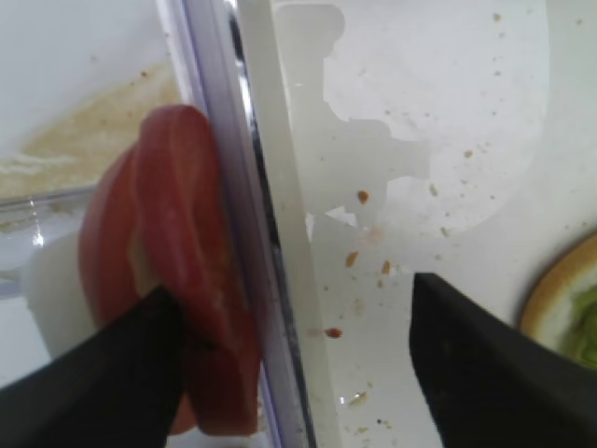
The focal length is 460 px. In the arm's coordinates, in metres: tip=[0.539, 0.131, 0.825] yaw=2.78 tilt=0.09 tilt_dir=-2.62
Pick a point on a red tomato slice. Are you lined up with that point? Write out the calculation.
Red tomato slice: pixel (183, 226)
Where the gripper would land: (294, 247)
Offset right in the picture ≈ -0.025 m
Offset up in the picture ≈ 0.030 m
Picture right, in the arm's axes = (cos(yaw), sin(yaw)) = (cos(2.78), sin(2.78)) = (-0.935, 0.354)
Picture up, in the arm's axes = (-sin(yaw), cos(yaw)) = (-0.354, -0.935)
Move = offset right * picture right + offset up * picture up = -0.025 * (-0.935, 0.354) + 0.030 * (-0.354, -0.935) = (0.013, -0.037) m
Target = tip + move = (0.539, 0.131) + (0.013, -0.037) = (0.552, 0.094) m
Length of the move = sqrt(0.013^2 + (-0.037)^2) = 0.039 m
Lined up (within 0.02 m)? 0.039 >= 0.02, so no
